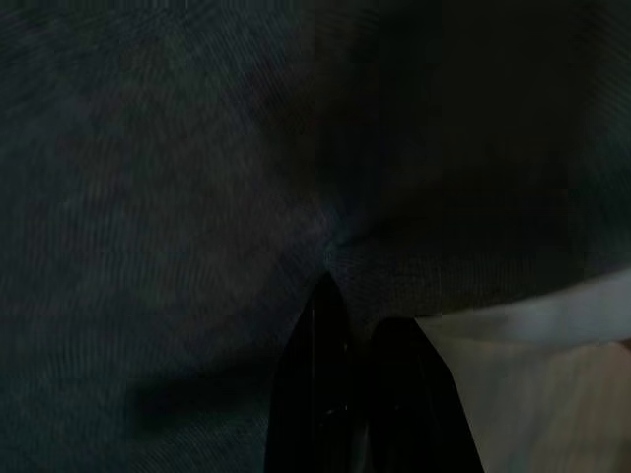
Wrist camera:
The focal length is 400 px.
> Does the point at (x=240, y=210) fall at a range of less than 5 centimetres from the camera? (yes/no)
no
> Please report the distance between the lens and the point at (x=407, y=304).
8 centimetres
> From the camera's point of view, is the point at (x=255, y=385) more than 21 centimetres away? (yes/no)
no
